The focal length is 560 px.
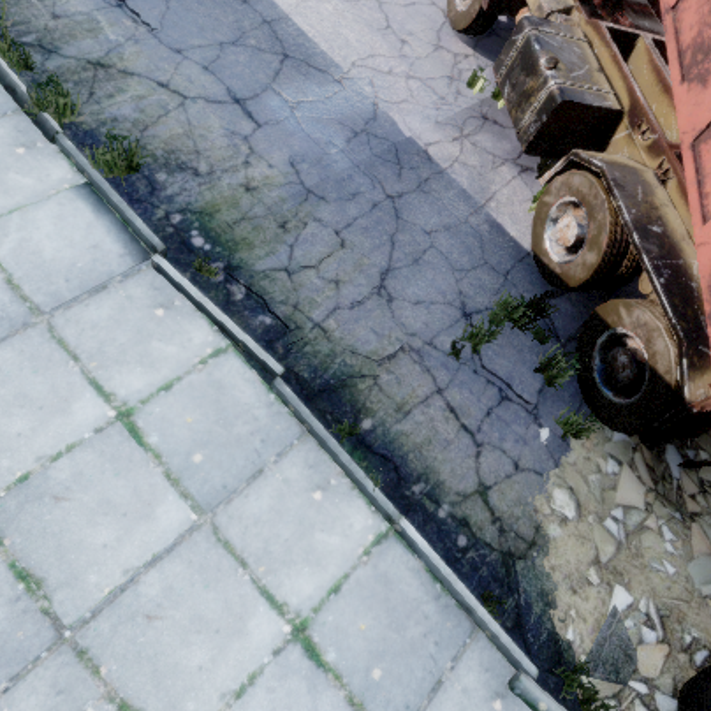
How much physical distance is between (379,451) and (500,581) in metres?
1.43

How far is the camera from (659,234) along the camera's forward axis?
16.0ft

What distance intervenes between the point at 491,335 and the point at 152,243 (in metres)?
3.23

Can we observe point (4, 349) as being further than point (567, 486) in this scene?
No

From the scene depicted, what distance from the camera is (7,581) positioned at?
3.88 metres

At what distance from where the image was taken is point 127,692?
3809mm

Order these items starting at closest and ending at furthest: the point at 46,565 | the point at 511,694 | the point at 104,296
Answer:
the point at 46,565 < the point at 511,694 < the point at 104,296

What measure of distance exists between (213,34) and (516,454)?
5807mm

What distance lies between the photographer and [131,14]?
20.4ft

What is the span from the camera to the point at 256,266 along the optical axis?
5308 mm

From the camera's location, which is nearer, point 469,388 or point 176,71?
point 469,388

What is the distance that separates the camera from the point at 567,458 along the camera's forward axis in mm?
5292

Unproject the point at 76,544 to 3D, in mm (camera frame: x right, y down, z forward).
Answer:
(-1804, 1211, 4031)

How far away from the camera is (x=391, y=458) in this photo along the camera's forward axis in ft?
16.0

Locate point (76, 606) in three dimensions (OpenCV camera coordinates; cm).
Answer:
(-172, 154, 389)

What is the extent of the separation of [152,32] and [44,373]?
13.6 ft

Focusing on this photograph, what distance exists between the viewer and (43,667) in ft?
12.3

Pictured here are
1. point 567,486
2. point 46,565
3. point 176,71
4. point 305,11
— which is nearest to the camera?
point 46,565

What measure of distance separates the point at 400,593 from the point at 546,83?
507 cm

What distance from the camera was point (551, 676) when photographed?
4501 millimetres

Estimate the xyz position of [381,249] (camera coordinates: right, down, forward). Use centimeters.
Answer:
(29, -113, 581)

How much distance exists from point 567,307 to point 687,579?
2.83 meters

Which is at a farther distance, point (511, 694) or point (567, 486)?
point (567, 486)
